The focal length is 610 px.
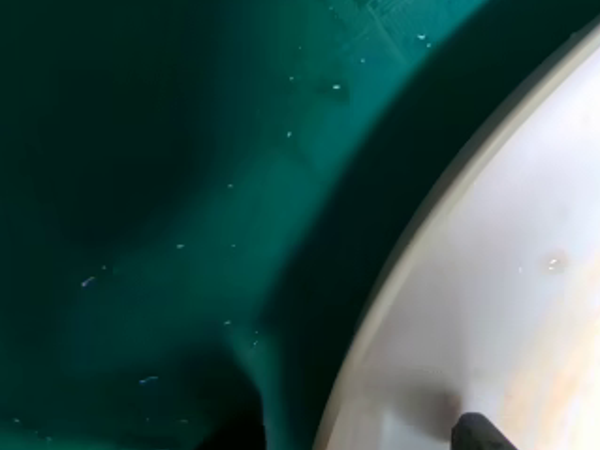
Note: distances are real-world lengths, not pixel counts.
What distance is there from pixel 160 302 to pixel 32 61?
3.4 centimetres

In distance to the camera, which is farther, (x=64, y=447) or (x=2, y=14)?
(x=64, y=447)

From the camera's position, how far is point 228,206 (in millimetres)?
82

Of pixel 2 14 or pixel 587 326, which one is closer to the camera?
pixel 2 14

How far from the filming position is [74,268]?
83mm

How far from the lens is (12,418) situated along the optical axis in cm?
9.0

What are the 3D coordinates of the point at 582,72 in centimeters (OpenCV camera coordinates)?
(3.8, -2.1, 7.9)

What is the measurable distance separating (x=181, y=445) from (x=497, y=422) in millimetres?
50

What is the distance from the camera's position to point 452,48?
0.252 ft

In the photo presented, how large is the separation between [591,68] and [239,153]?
4.8cm

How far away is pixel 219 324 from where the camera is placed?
8.9 cm

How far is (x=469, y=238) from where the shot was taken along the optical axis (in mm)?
85

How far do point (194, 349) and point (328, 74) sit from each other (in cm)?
4.3

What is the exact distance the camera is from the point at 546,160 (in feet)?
0.271

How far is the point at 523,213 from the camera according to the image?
8.5cm

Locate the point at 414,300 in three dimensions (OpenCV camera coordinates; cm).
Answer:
(1.7, 1.1, 8.7)

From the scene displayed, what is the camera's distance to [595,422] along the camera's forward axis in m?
0.100

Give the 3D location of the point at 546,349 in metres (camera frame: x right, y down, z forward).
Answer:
(0.039, 0.020, 0.093)

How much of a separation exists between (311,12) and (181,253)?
36 mm

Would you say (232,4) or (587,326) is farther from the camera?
(587,326)
